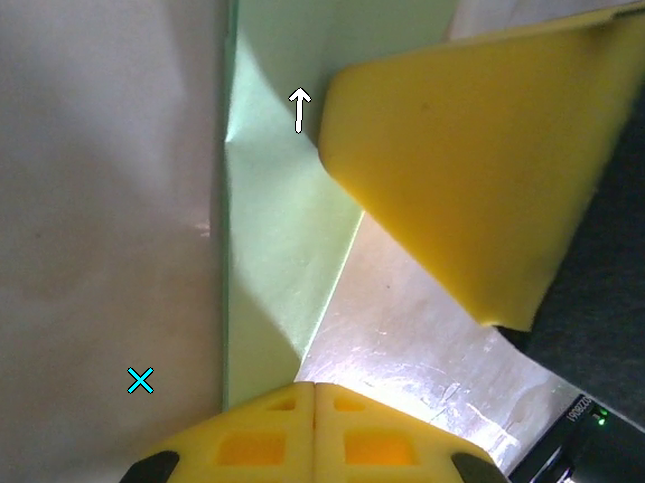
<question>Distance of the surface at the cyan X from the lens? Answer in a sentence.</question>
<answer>The surface at the cyan X has a depth from the camera of 6.7 cm.</answer>
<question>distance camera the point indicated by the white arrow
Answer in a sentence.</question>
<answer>The z-distance from the camera to the point indicated by the white arrow is 6.5 cm.</answer>
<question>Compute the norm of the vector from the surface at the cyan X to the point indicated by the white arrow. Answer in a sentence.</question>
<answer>Going straight from the surface at the cyan X to the point indicated by the white arrow covers 5.0 cm.</answer>
